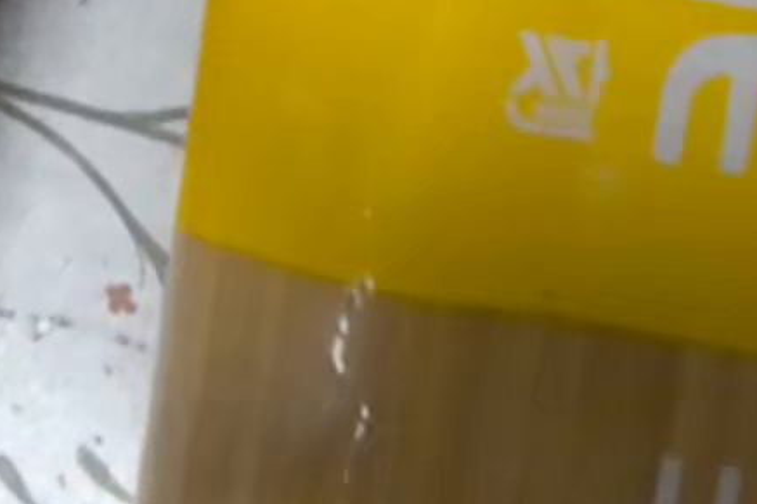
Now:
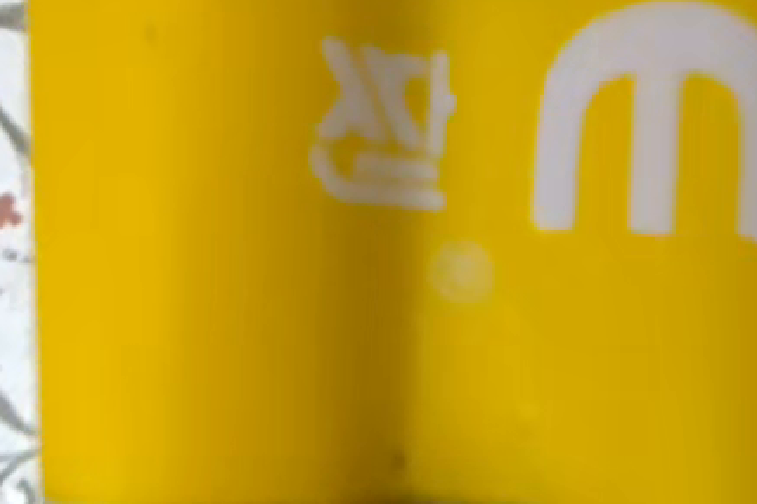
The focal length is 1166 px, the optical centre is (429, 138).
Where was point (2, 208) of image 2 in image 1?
[118, 297]
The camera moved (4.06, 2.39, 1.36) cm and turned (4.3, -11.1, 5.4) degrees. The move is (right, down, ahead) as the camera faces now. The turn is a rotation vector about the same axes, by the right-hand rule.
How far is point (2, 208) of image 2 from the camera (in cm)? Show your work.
Match in image 1: (118, 297)
Lens distortion: small, but non-square pixels can throw off triangulation
Depth by eye: about 13.1 cm
